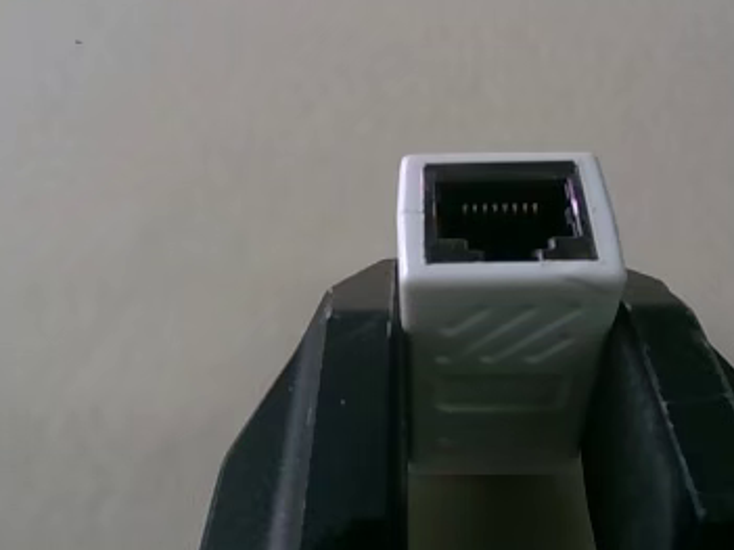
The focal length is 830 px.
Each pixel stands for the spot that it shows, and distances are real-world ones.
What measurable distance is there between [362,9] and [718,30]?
0.234 ft

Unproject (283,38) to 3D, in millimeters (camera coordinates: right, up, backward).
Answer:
(-16, 44, -154)

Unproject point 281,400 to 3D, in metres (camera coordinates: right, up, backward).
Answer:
(-0.007, -0.010, -0.069)

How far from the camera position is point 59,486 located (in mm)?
98

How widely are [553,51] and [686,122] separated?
0.095 feet

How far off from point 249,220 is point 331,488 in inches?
2.70

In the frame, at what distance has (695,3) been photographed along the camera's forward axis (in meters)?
0.165

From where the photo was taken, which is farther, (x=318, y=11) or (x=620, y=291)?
(x=318, y=11)

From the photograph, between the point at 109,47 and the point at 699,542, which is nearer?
the point at 699,542

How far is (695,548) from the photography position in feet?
0.196

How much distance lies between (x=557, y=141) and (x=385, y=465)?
0.287ft

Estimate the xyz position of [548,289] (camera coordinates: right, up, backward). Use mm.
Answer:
(16, -1, -73)

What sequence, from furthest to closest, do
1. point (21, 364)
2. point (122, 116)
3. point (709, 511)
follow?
1. point (122, 116)
2. point (21, 364)
3. point (709, 511)

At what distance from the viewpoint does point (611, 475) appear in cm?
7.5

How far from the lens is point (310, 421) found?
66 mm

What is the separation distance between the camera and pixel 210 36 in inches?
6.06

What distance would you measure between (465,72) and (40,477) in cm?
9.6

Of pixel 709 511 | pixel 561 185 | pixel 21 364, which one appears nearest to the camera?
pixel 709 511

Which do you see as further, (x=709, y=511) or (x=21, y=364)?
(x=21, y=364)

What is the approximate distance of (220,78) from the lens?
5.76 inches

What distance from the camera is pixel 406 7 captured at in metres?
0.161

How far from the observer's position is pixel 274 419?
68 millimetres

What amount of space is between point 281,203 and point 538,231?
0.177 feet
